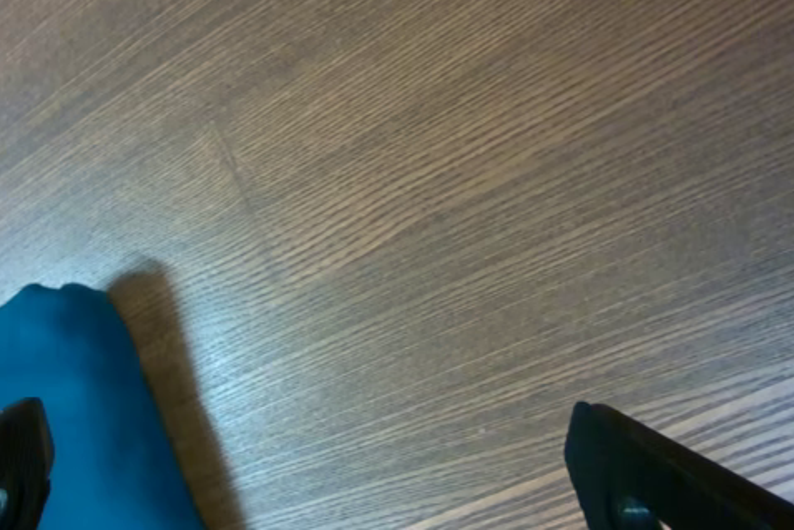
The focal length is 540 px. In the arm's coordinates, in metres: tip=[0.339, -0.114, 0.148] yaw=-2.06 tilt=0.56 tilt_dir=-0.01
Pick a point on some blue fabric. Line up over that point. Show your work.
Blue fabric: at (47, 349)
Where the gripper would land: (420, 326)
Error right in the image ≈ -0.189 m
Error up in the image ≈ -0.017 m
Image right, in the arm's axes = (cos(yaw), sin(yaw)) = (cos(-2.06), sin(-2.06)) = (-0.470, -0.883)
Image up, in the arm's axes = (-sin(yaw), cos(yaw)) = (0.883, -0.470)
Move = error right × image right + error up × image up = -0.189 × (-0.470, -0.883) + (-0.017) × (0.883, -0.470) = (0.074, 0.175) m
Goal = tip + move = (0.339, -0.114) + (0.074, 0.175) = (0.413, 0.061) m
Length of the move = √(0.074² + 0.175²) = 0.190 m
Lined up to begin with (within 0.02 m)? 0.190 ≥ 0.02, so no
